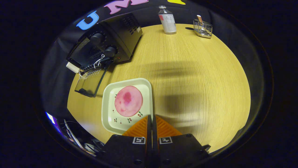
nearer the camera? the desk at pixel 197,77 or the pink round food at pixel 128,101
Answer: The nearer one is the desk.
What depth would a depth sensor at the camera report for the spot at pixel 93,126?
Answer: 19.5 cm, roughly.
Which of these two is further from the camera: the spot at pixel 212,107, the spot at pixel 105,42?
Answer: The spot at pixel 105,42 is the more distant one.
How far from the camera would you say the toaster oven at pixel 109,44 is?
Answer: The depth is 15.0 cm.
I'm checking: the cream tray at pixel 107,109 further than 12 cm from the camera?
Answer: Yes.
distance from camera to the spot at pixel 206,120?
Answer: The depth is 10.7 cm.
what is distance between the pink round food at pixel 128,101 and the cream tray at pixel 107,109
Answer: ~8.3 cm
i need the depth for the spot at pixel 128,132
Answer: The depth is 8.3 cm.
